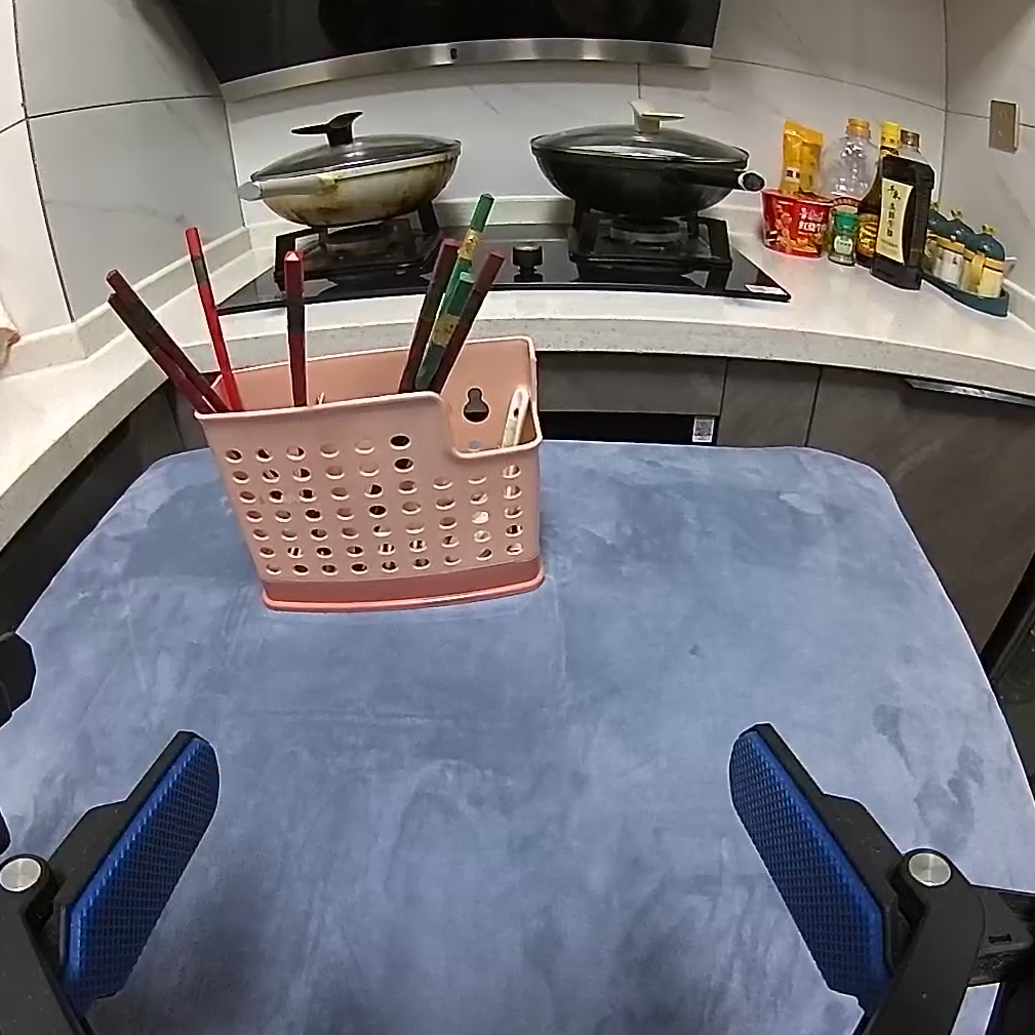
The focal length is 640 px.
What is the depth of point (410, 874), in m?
0.267
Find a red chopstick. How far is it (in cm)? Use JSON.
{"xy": [195, 248], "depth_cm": 31.9}
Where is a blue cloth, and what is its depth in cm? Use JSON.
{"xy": [474, 939], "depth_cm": 24.1}
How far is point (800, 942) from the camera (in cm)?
21.9
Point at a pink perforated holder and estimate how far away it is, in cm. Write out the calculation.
Location: (366, 499)
Edges: (228, 495), (538, 464)
Apparent size = √((538 − 228)² + (495 − 464)²) = 312 px
True size ≈ 17.8 cm
Distance from the camera = focal length × true size / apparent size = 640 × 17.8 / 312 = 36.5 cm
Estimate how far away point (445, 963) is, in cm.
23.3
